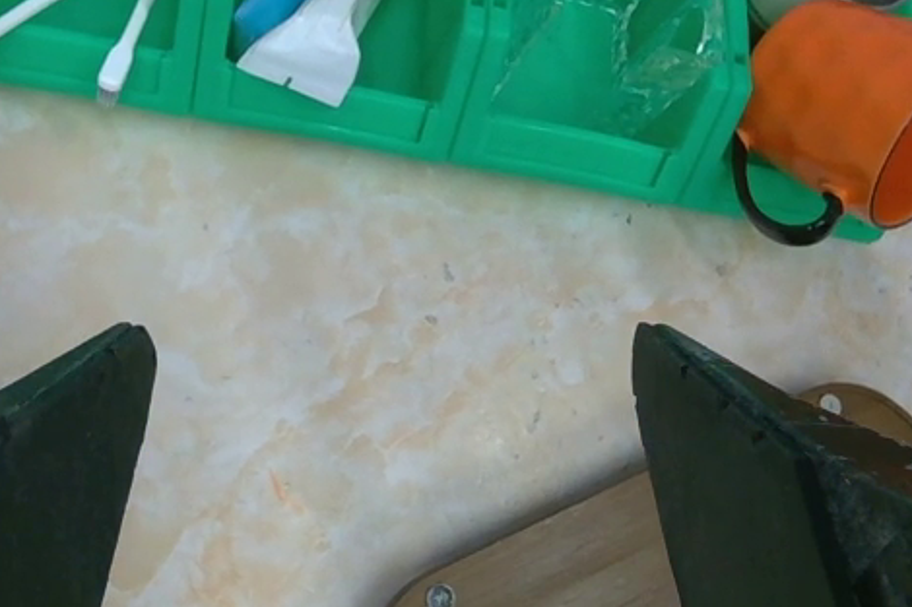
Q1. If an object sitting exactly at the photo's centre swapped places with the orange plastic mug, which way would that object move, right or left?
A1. right

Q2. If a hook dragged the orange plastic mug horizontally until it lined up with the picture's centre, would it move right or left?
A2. left

